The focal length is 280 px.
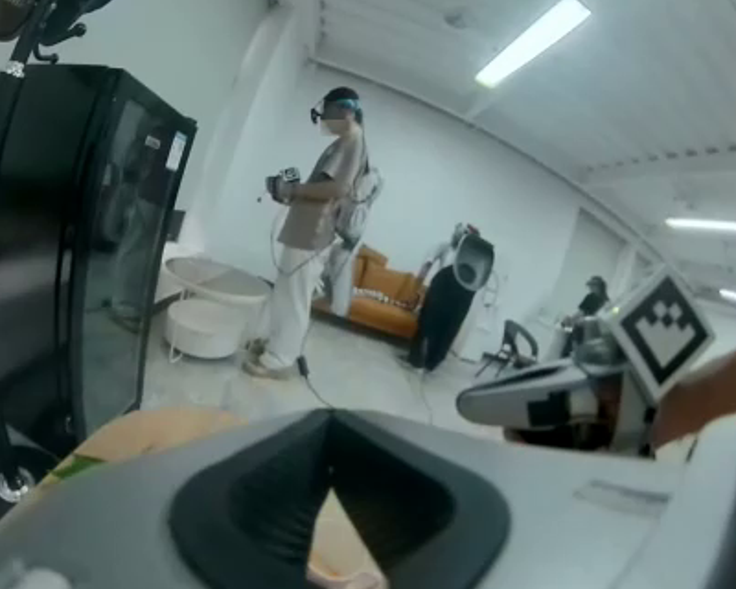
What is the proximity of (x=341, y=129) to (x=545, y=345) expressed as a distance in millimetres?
3366

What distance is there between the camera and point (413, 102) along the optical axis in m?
2.695

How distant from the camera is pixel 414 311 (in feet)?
9.153

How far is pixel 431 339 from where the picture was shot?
2.301 m

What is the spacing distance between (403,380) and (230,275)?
4.786 ft

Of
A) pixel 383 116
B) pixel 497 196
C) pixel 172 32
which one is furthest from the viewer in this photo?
pixel 497 196

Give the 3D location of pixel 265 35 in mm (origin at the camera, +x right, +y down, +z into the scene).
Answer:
(-707, -1996, 1511)

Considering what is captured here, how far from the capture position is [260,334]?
1.725 meters

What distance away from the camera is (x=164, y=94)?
0.944 meters

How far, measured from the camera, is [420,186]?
2.934m

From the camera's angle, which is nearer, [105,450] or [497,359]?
[105,450]

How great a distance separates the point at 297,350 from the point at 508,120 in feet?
10.923

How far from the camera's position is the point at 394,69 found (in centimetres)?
248.2

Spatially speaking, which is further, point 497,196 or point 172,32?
point 497,196

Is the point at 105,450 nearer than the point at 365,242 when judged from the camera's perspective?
Yes

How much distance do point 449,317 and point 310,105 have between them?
8.333 feet

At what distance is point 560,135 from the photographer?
2604 millimetres

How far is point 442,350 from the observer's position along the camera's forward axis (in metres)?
2.329

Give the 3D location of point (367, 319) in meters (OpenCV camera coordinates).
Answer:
(-0.005, 0.223, 2.505)

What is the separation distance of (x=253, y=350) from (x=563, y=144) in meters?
3.850

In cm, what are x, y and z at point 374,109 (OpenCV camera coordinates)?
(13.0, -199.5, 265.2)

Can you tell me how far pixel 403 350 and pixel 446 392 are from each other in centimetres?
65.2

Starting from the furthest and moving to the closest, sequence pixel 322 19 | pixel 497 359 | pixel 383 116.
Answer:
pixel 497 359, pixel 383 116, pixel 322 19
